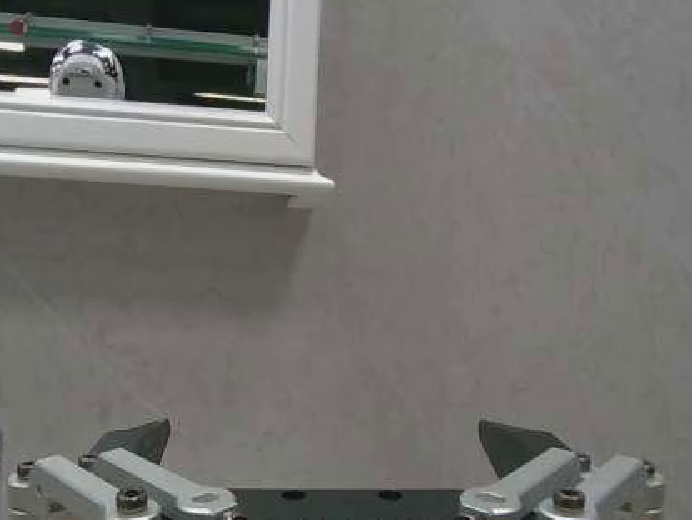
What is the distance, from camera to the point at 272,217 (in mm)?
704

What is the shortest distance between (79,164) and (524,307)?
1.634ft

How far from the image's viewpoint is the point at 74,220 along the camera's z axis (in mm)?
662

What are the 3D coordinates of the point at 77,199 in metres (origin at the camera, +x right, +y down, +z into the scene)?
(-0.281, -0.063, 0.663)

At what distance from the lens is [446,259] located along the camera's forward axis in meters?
0.740

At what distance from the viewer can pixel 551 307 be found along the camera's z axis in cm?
76.3

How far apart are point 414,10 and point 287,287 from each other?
0.342m

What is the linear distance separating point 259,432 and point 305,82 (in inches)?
14.31

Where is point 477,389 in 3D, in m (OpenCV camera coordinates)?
(0.146, 0.146, 0.740)

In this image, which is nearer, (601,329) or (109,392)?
(109,392)

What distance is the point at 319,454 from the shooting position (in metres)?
0.701

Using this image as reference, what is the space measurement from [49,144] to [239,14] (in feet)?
0.718

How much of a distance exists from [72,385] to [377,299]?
0.337 meters

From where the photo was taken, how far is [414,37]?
746mm

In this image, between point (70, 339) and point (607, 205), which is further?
point (607, 205)

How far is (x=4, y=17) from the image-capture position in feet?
1.922

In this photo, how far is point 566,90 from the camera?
78.1 centimetres

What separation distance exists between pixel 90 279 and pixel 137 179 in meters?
0.147

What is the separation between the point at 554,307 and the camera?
0.763 m

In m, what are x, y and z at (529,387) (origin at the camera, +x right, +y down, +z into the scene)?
(0.207, 0.146, 0.753)
